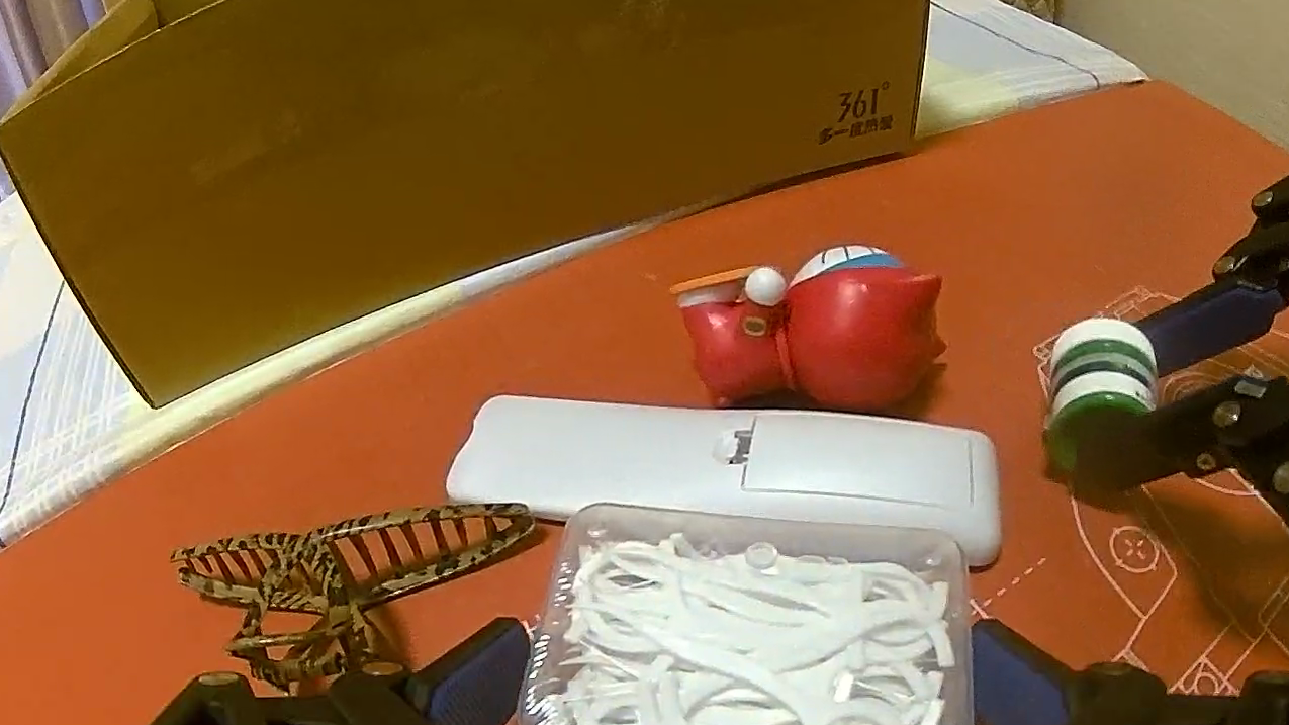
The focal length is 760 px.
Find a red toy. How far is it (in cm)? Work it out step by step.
Pixel: (844, 333)
Endpoints: (695, 365), (934, 311)
Apparent size = √((934 − 695)² + (365 − 311)²) = 245 px
Physical size ≈ 6.4 cm
Depth = focal length × physical size / apparent size = 760 × 6.4 / 245 = 19.9 cm
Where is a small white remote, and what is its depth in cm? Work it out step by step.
Pixel: (557, 456)
Endpoints: (466, 441), (998, 498)
Apparent size = √((998 − 466)² + (498 − 441)²) = 535 px
Physical size ≈ 14.0 cm
Depth = focal length × physical size / apparent size = 760 × 14.0 / 535 = 19.9 cm
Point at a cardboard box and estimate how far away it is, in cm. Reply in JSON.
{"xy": [411, 87], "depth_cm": 19.2}
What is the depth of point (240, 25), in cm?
14.8
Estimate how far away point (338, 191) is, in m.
0.204
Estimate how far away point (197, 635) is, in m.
0.163
